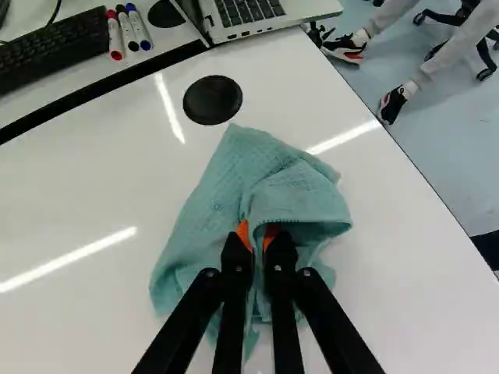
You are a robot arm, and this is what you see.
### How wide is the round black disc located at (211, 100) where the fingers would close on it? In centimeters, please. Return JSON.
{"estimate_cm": 9.0}

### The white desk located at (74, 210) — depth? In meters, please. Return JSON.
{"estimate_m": 0.237}

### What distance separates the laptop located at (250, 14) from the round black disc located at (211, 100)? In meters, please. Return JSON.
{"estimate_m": 0.168}

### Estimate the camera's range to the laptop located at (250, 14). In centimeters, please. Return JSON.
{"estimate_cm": 30.1}

